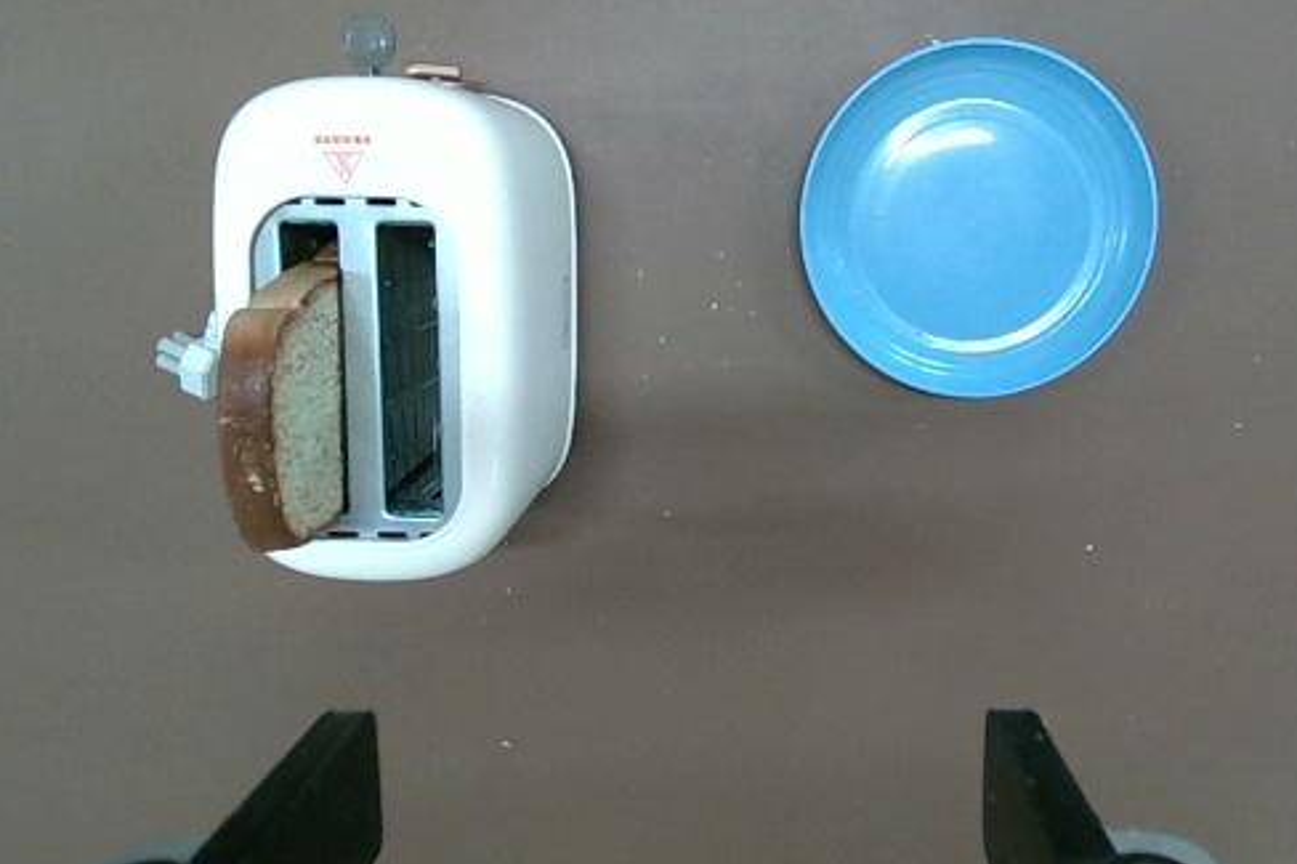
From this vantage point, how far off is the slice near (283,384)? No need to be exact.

~38 centimetres

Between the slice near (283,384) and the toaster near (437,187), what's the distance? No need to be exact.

~10 centimetres

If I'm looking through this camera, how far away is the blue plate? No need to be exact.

~59 centimetres

